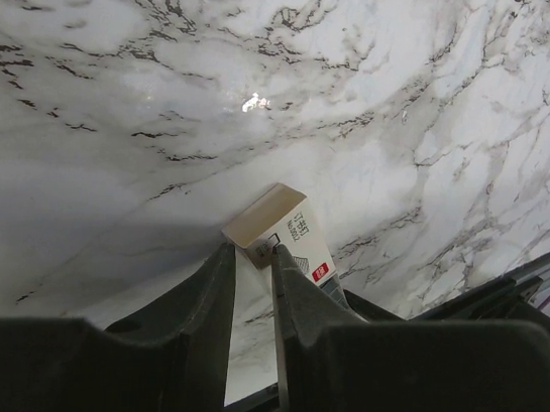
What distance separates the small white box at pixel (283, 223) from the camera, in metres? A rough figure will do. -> Around 0.15 metres.
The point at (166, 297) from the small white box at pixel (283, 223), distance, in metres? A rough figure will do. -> The distance is about 0.07 metres.
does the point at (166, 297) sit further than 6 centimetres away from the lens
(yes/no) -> Yes.
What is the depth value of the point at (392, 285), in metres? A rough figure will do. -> About 0.28 metres.
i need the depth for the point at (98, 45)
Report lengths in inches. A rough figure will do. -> It's 4 inches away.
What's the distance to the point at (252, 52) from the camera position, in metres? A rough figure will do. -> Estimated at 0.12 metres.
